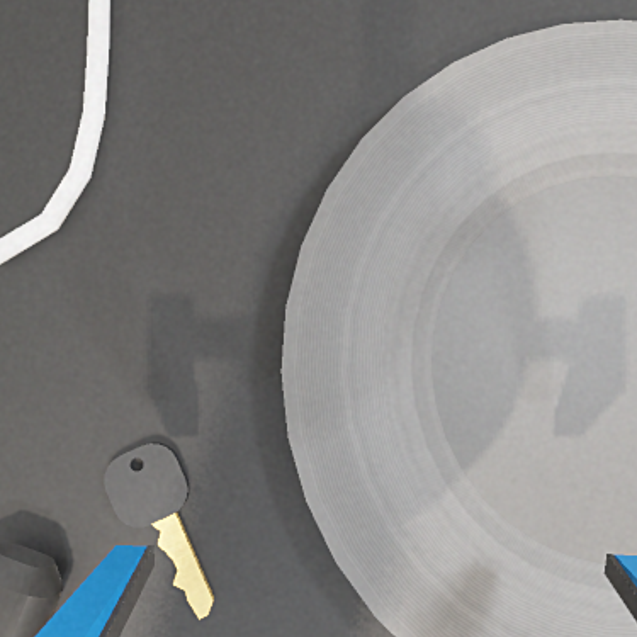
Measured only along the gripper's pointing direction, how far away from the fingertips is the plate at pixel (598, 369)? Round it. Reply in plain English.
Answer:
Along the gripper's pointing direction, the plate lies ahead of the fingertips by 6 centimetres.
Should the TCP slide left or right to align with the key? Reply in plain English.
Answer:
With the gripper as reference, the key sits to the left.
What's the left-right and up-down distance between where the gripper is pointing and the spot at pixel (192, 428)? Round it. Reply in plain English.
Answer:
Aligning the claw with the spot at pixel (192, 428) in the gripper frame takes 5 centimetres to the left and 1 centimetre up.
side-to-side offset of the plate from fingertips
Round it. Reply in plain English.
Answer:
Compared with the fingertips, the plate sits off to the side by 7 centimetres to the right.
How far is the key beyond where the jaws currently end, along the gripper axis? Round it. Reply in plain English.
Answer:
Moving straight along its axis, the tool tip reaches the level of the key after 4 centimetres.
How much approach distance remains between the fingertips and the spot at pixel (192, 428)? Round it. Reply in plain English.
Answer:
Projected onto the approach axis, the distance from the fingertips to the spot at pixel (192, 428) comes to 5 centimetres.
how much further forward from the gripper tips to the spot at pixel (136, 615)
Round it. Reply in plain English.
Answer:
The forward distance from the fingertips along the gripper's axis to the spot at pixel (136, 615) is 3 centimetres.
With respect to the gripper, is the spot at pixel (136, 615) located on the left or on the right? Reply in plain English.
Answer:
Relative to my fingers, the spot at pixel (136, 615) is on my left.
